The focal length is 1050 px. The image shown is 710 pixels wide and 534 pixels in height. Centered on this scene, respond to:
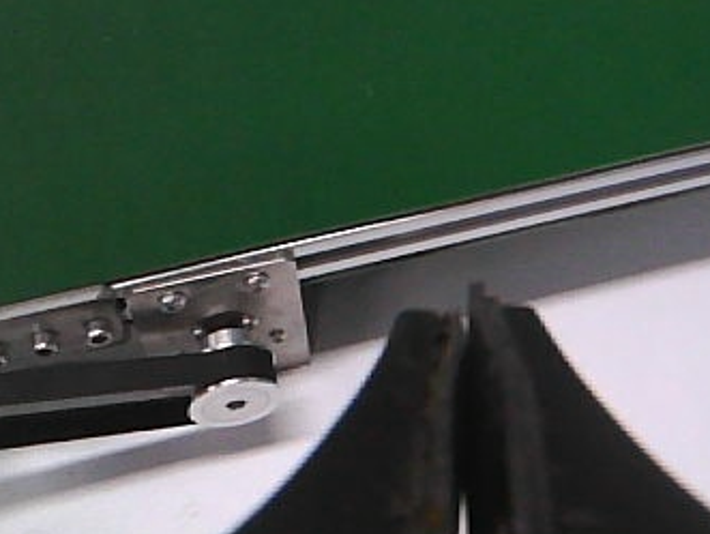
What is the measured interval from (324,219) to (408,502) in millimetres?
240

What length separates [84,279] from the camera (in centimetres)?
31.5

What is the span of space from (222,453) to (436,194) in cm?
11.3

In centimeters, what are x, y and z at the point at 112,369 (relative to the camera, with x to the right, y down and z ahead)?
(-6.8, 2.8, 31.6)

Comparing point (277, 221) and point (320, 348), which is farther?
point (320, 348)

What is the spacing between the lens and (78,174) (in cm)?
33.4

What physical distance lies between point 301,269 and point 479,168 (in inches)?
2.46

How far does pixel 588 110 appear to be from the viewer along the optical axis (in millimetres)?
330

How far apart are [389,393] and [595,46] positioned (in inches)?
10.61

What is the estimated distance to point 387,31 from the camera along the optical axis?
35.6cm

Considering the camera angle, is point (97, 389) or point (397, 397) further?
point (97, 389)

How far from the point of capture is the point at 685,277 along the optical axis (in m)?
0.376

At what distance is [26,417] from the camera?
1.053 ft

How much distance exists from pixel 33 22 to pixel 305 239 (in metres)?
0.133

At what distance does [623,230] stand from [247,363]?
0.152 m

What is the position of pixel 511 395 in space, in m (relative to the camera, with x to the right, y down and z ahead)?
(0.015, 0.012, 0.099)

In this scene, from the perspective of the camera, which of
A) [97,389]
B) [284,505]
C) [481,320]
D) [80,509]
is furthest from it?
[80,509]

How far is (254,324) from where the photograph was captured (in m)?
0.340

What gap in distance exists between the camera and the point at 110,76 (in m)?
0.354

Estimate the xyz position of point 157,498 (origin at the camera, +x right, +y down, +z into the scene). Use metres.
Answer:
(-0.061, 0.072, 0.354)

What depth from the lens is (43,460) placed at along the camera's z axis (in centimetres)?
36.4

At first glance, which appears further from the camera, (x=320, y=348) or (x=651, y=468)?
(x=320, y=348)

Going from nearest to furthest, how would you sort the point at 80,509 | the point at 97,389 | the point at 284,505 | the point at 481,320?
the point at 284,505, the point at 481,320, the point at 97,389, the point at 80,509
